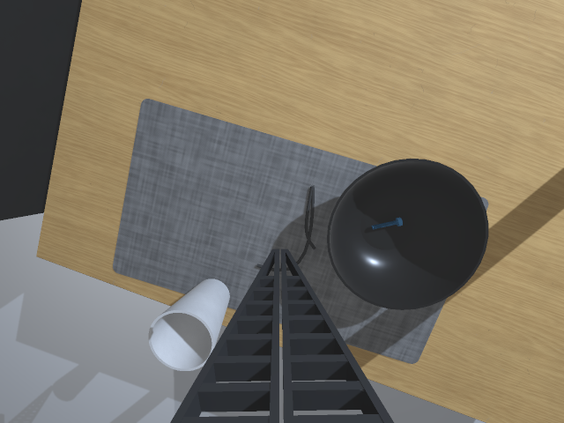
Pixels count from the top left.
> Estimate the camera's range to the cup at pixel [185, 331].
About 0.341 m
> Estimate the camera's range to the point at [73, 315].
About 1.296 m
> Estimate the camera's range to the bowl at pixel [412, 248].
About 0.351 m
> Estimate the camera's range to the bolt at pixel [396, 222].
About 0.341 m
